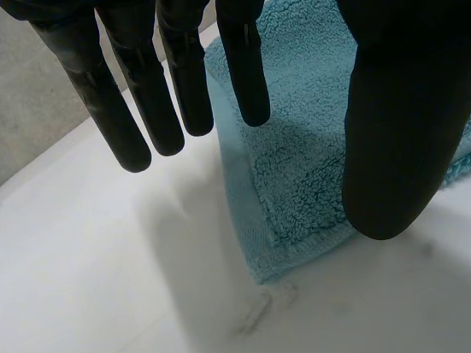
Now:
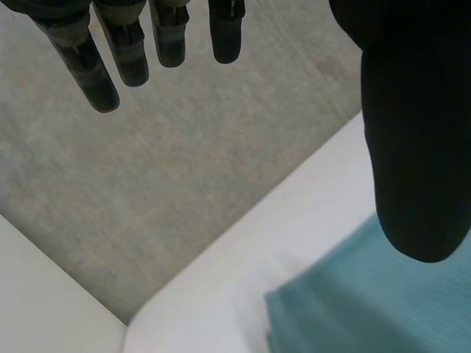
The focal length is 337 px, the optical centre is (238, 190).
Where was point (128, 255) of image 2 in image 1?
out of view
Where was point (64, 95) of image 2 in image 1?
out of view
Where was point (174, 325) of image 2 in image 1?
[32, 182]
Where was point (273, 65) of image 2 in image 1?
out of view
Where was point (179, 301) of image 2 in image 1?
[43, 165]
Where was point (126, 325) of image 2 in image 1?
out of view
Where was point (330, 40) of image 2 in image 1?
out of view
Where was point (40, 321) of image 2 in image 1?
out of view
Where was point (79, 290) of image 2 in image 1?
out of view
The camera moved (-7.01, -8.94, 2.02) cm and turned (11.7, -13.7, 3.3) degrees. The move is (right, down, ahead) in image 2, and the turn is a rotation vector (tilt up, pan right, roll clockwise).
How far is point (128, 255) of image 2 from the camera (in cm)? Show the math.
In image 1: out of view, so can't triangulate
Estimated depth ~ 60.6 cm
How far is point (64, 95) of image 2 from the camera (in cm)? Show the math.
In image 1: out of view, so can't triangulate
Estimated depth ~ 54.1 cm
